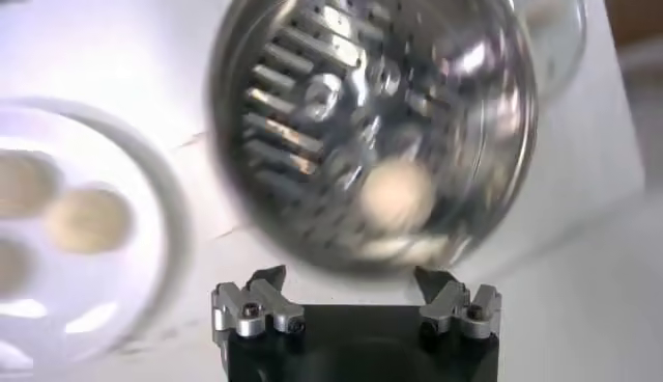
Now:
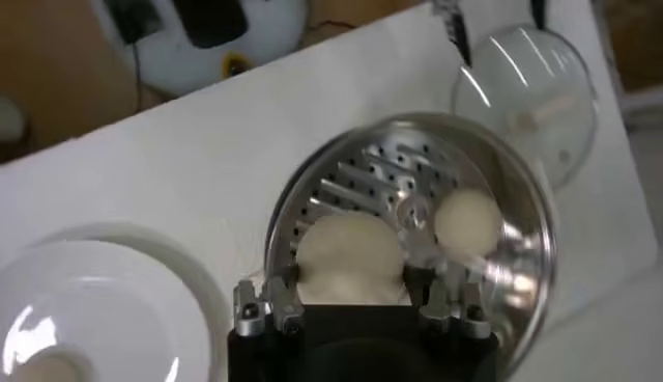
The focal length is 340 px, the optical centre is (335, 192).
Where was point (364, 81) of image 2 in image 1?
out of view
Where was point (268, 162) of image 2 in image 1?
hidden
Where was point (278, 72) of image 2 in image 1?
out of view
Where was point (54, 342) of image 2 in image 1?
out of view
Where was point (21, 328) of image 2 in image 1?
out of view
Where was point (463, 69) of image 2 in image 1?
out of view
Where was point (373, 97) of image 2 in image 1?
out of view
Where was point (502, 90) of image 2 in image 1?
out of view
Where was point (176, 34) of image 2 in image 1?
out of view
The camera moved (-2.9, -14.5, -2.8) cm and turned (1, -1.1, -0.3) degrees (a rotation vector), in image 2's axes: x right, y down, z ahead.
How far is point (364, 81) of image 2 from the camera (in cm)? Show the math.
Same point in image 1: out of view, so can't triangulate
Depth: about 52.3 cm
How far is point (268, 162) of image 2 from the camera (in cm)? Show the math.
Same point in image 1: hidden, so can't triangulate
Depth: about 49.4 cm
